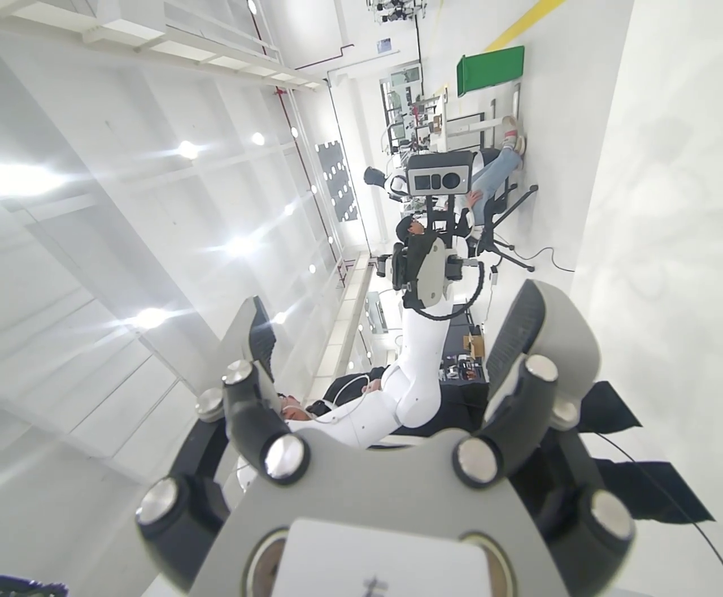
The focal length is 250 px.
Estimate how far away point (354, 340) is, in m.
6.304
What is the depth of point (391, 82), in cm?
548.1
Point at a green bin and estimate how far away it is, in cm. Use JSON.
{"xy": [488, 69], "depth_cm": 192.2}
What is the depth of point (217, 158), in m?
4.391
